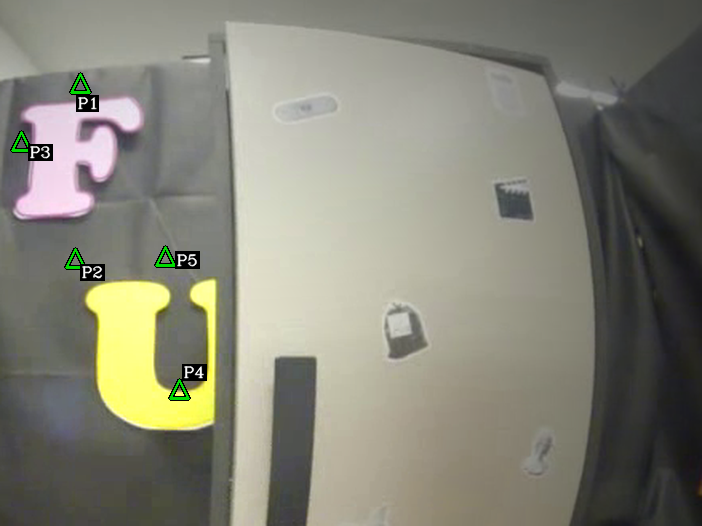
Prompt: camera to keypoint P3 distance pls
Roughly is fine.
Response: 1000 mm

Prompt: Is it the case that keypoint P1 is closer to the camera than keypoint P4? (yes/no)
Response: no

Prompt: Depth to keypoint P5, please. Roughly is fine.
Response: 998 mm

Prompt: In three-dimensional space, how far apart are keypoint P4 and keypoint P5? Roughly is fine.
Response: 312 mm

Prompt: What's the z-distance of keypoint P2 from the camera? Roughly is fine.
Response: 954 mm

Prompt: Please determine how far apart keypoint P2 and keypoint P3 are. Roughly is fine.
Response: 384 mm

